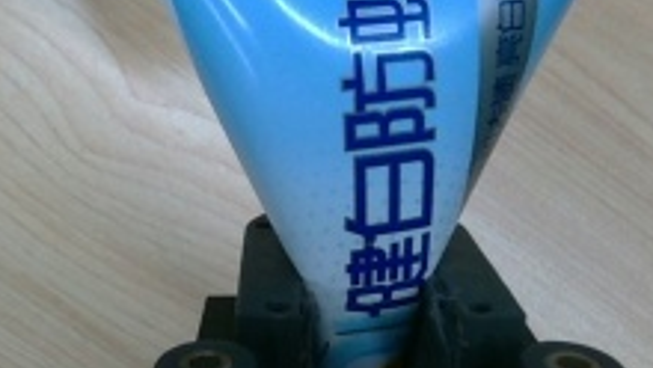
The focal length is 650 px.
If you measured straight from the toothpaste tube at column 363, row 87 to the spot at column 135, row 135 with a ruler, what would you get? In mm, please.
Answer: About 171 mm
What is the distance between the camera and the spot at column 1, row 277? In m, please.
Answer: About 0.212 m
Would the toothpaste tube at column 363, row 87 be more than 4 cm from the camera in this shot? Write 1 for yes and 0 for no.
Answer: 1
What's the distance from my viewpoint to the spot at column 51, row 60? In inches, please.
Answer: About 8.9 in
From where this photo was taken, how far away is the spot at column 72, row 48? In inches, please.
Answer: About 9.0 in
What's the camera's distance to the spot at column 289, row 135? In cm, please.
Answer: About 7.1 cm
